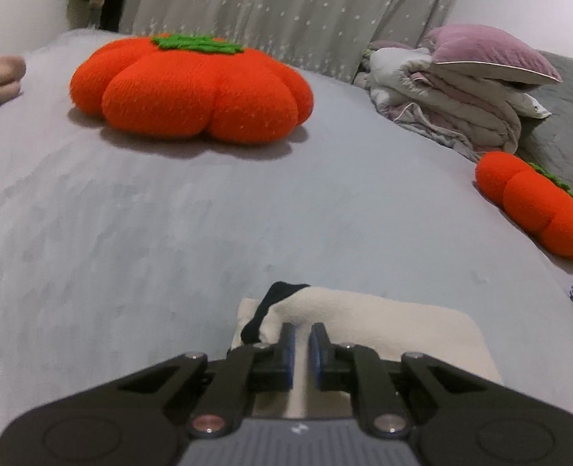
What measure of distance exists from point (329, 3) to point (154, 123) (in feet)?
7.063

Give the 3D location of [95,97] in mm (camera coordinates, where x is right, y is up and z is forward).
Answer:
(-242, 176, 313)

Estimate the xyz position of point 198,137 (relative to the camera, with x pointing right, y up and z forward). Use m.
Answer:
(-0.112, 0.123, 0.377)

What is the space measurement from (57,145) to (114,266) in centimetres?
21.7

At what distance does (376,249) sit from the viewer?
0.298m

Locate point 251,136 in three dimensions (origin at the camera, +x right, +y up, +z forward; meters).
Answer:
(-0.043, 0.118, 0.367)

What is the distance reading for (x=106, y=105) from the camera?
29.3 cm

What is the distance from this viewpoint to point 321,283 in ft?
0.779

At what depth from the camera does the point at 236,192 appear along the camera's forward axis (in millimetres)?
300

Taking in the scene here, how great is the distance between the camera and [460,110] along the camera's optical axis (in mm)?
822

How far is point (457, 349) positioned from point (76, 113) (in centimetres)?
51.4

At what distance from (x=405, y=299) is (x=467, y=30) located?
96.2 cm

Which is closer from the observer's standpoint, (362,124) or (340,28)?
(362,124)

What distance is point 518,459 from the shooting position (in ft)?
0.114

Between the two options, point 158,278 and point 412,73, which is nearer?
point 158,278

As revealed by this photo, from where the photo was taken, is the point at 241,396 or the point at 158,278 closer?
the point at 241,396

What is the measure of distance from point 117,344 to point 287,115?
325 millimetres

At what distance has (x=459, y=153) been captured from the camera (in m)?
0.877

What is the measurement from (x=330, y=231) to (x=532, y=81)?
36.03 inches

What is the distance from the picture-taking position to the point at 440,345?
0.489ft

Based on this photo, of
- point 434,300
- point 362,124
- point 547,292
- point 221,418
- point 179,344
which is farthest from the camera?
point 362,124

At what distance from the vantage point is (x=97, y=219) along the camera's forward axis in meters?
0.216

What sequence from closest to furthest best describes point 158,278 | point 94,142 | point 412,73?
point 158,278 → point 94,142 → point 412,73
